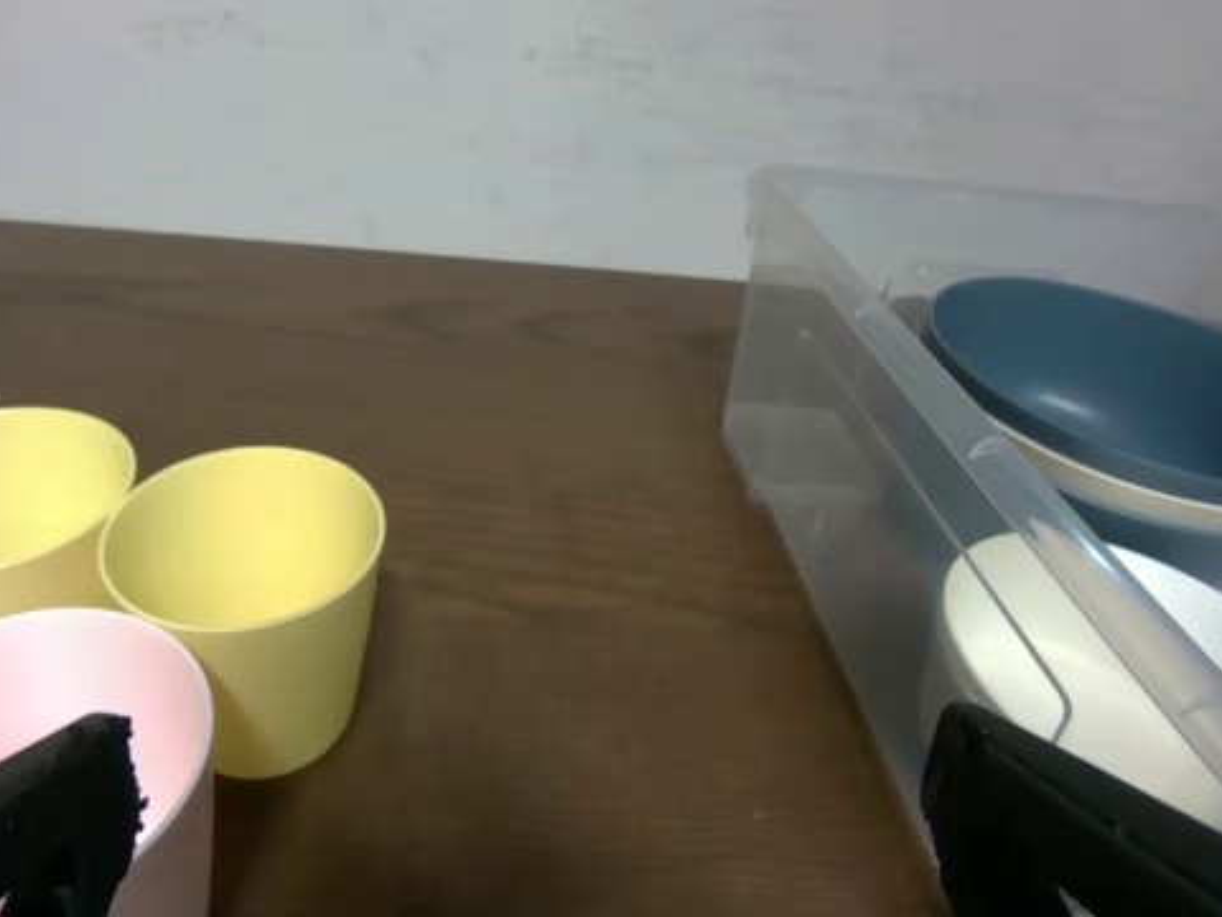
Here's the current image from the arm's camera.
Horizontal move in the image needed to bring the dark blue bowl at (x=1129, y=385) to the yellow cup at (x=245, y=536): left.
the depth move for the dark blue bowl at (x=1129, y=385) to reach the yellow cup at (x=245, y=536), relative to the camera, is closer
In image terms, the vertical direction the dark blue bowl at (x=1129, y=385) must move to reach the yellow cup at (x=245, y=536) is down.
